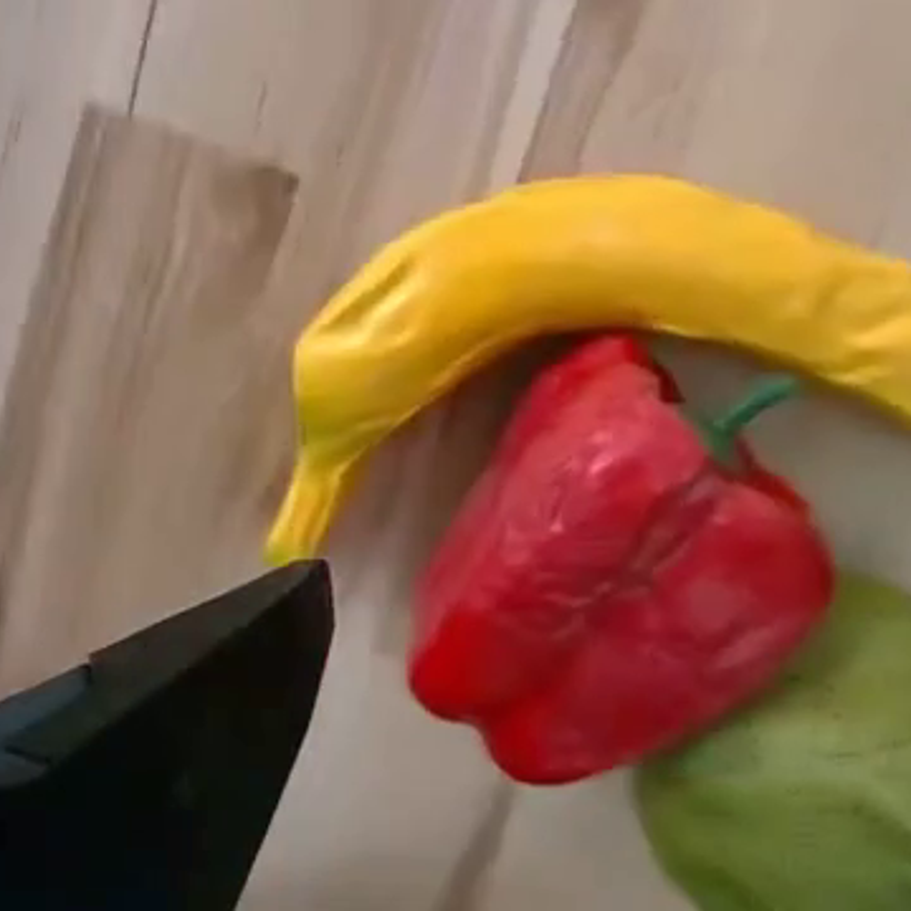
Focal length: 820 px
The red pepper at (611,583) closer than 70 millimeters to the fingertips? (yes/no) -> yes
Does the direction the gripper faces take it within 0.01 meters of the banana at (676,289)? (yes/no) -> no
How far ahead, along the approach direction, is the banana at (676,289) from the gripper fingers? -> about 69 millimeters
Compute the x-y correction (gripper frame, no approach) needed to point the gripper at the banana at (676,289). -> right by 10 millimeters, up by 32 millimeters
